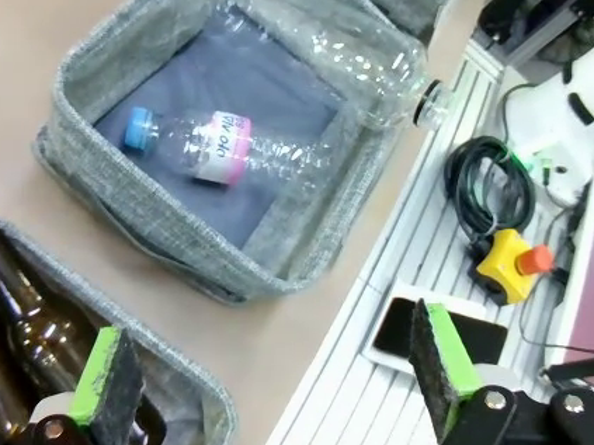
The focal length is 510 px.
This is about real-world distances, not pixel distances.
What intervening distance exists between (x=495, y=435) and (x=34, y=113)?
0.409 meters

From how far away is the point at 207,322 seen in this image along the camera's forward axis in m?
0.395

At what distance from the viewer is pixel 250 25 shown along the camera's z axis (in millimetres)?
477

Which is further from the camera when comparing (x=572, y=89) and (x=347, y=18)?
(x=572, y=89)

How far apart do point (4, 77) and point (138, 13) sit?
151 millimetres

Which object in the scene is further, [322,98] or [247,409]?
[322,98]

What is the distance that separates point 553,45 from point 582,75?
1988 mm

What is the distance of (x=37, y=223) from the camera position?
35.7 cm

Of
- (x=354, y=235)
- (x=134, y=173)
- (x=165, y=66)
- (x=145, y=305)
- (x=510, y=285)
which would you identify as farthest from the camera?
(x=510, y=285)

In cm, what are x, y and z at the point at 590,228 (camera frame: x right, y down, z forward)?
(50.2, 1.6, 77.4)

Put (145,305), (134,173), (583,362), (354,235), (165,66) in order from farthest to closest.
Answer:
(583,362)
(354,235)
(165,66)
(145,305)
(134,173)

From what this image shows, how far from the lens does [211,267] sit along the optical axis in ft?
1.115

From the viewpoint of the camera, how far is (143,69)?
1.318 ft

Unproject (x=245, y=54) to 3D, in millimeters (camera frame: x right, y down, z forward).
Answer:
(-49, -162, 472)

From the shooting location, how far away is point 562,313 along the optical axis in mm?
699

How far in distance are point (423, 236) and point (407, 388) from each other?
0.203m

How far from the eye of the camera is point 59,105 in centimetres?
27.2

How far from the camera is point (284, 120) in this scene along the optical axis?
470 millimetres

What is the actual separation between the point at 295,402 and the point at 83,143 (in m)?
0.378

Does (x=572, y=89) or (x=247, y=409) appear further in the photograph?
(x=572, y=89)

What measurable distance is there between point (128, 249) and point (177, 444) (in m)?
0.156

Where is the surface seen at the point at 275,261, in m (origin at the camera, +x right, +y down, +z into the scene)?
(-0.017, 0.033, 0.420)

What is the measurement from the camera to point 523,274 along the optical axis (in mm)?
653
